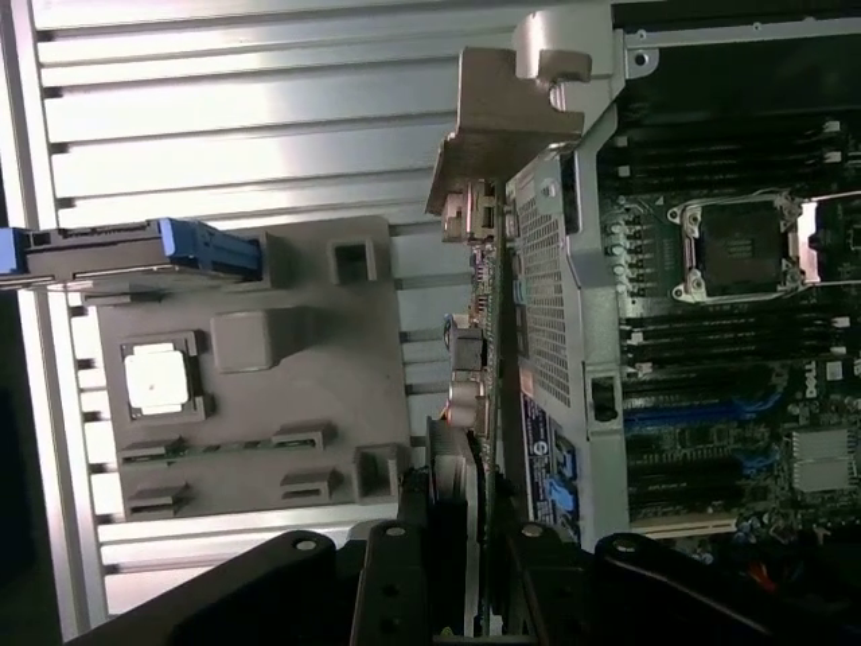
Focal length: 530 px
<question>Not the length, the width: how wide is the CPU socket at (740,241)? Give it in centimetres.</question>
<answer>8.1 centimetres</answer>
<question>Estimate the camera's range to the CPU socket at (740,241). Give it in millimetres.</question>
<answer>377 millimetres</answer>
